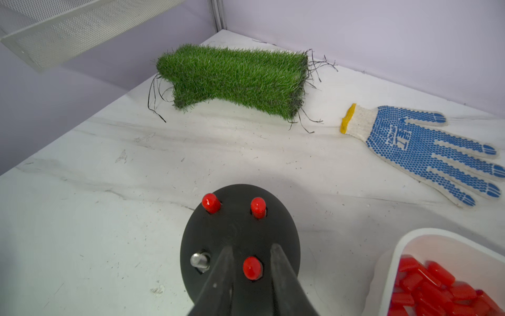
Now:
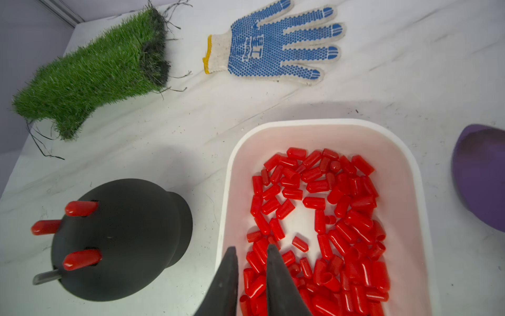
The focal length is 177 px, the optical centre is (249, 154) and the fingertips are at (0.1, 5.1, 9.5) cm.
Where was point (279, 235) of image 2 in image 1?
out of view
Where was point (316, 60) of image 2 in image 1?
[472, 187]
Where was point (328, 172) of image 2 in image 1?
out of view
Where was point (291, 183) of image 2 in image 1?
[433, 307]
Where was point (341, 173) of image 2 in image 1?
out of view
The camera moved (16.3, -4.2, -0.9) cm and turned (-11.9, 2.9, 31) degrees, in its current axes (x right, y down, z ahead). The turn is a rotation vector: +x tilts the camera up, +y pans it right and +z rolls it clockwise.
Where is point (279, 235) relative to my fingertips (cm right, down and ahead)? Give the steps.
Match in image 1: out of view, so can't triangulate
Depth ≈ 20.4 cm
Right of the camera ≈ 3.5 cm
Down from the camera ≈ 8.7 cm
From the fingertips = (right, down, depth) - fingertips = (3.5, 8.7, 20.4) - (0.1, 5.1, 9.5) = (3.4, 3.6, 10.9) cm
Is that point where the fingertips would close? no
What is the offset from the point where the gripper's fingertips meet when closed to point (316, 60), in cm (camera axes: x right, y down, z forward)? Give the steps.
Match in image 1: (472, 187)
Lens distortion: small
Corrected for the turn = (472, 187) rotated by (11.9, -2.9, -31) degrees = (437, 35)
Disparity in x = 437 - 316 = 121 px
Pixels from centre = 437 - 249 = 188 px
Depth = (focal length * move right - pixels from centre * move ahead) / disparity = (177 * 16.3 - 188 * (-0.9)) / 121 = (2885.1 - (-169.2)) / 121 = 3054.3 / 121 = 25.2 cm
Right of the camera ≈ 9.6 cm
Down from the camera ≈ -12.5 cm
From the fingertips = (right, down, depth) - fingertips = (9.6, -12.5, 25.2) - (0.1, 5.1, 9.5) = (9.5, -17.6, 15.7) cm
Is that point where the fingertips would close? no
